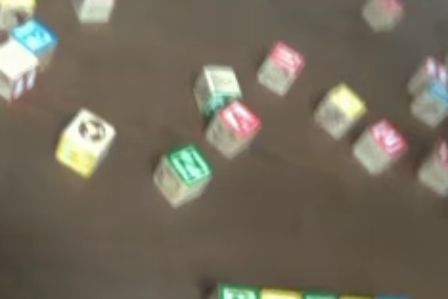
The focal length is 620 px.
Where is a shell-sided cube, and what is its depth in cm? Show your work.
Position in the image: (339, 110)
Edge pixels: (322, 127), (355, 94)
Size in pixels = √((355 - 322)² + (127 - 94)²) = 47 px
Physical size ≈ 4.2 cm
Distance = focal length · physical size / size in pixels = 620 · 4.2 / 47 = 55.4 cm
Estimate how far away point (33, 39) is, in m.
0.504
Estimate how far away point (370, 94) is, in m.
0.643
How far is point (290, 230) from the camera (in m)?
0.492
